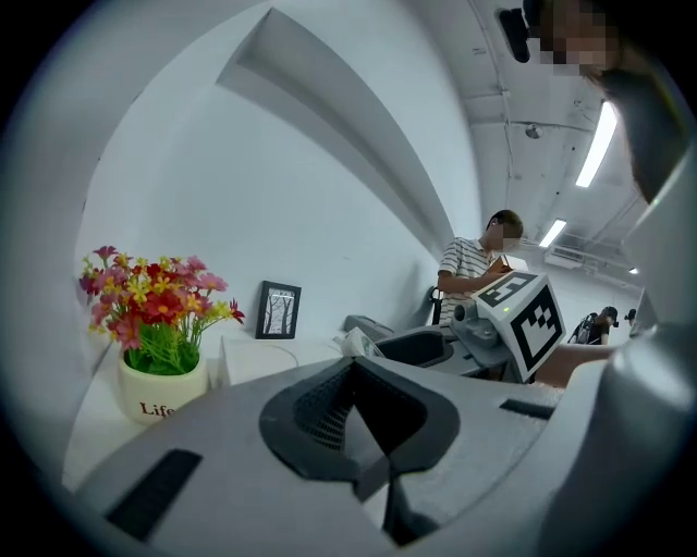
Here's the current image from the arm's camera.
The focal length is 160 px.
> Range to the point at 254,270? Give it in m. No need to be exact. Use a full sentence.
The point at 254,270 lies at roughly 0.38 m from the camera.
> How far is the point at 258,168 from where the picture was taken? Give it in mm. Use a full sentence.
The estimated depth of the point at 258,168 from the camera is 329 mm.
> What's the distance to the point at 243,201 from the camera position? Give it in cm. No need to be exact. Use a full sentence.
From the lens, the point at 243,201 is about 33 cm away.
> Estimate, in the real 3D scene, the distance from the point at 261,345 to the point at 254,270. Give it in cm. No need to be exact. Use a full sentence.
From the point at 261,345 to the point at 254,270 it is 22 cm.
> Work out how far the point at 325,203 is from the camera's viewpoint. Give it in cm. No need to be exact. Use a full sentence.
The point at 325,203 lies at roughly 49 cm from the camera.
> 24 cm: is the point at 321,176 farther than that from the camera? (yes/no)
Yes.
